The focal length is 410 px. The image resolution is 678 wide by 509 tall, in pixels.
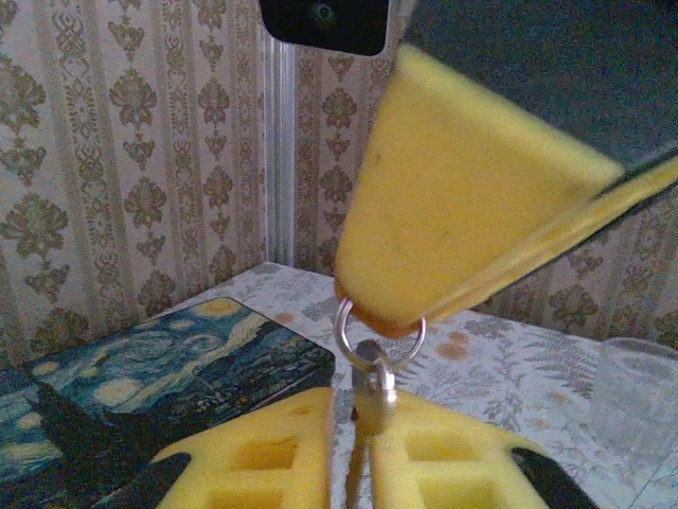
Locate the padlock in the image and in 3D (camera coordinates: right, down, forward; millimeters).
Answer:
(373,390), at (5, 23, 71)

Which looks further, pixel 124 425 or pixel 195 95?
pixel 195 95

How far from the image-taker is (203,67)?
0.61m

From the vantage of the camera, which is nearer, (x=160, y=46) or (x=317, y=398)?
(x=317, y=398)

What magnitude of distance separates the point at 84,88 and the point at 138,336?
0.30 metres

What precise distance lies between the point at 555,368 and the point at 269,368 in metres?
0.37

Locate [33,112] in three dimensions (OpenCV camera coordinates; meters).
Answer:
(-0.324, -0.149, 0.428)

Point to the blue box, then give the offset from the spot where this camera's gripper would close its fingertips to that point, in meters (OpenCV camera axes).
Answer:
[159,372], offset (-0.151, 0.061, 0.240)

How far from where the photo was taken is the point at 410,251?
2.41 inches

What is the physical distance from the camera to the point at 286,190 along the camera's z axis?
31.80 inches

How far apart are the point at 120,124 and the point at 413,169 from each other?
0.56m

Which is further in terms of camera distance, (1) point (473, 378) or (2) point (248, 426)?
(1) point (473, 378)

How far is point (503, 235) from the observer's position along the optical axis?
0.177 feet

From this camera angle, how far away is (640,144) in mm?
50

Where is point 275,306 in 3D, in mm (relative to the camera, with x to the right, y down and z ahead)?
(-103, 80, 640)

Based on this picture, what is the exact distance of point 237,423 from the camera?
7.4 cm

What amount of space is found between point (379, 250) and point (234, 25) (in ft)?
2.34

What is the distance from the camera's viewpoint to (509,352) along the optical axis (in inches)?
21.37

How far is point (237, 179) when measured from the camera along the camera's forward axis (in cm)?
72.8
